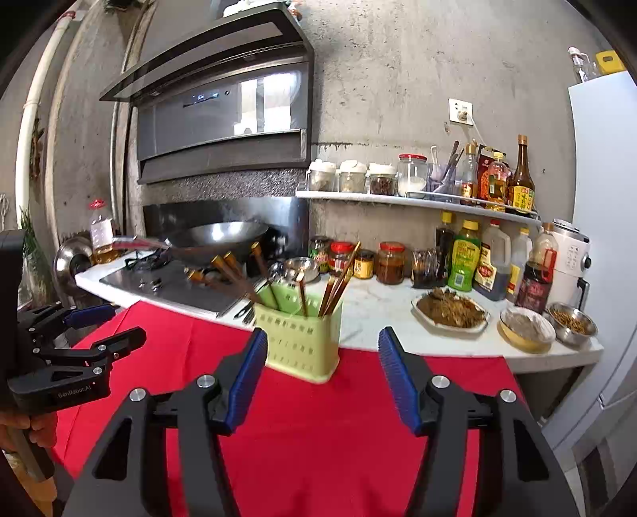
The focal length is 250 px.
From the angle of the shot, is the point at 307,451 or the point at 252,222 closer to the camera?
the point at 307,451

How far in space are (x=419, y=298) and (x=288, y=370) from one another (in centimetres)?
41.1

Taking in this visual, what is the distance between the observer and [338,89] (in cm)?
66.6

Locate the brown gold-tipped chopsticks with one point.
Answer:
(336, 286)

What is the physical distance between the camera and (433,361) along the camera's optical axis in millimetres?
432

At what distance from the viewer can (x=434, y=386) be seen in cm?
7.1

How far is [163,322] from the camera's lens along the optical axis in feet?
1.712

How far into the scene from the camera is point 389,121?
26.56 inches

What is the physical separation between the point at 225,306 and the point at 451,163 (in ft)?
2.463

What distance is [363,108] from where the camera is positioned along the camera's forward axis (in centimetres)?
67.6

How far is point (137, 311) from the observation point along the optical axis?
1.798 feet

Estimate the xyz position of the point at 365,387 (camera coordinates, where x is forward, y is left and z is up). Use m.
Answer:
(0.382, -0.075, -0.197)

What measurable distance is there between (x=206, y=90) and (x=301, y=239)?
730 mm

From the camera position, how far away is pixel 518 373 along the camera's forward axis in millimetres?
419

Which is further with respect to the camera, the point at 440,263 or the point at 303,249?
the point at 303,249

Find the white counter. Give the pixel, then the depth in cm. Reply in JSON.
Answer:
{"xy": [382, 306], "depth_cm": 65.6}

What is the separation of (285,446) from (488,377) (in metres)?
0.387

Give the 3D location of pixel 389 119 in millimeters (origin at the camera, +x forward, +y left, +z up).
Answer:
(672, -225, 502)

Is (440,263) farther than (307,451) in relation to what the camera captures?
Yes
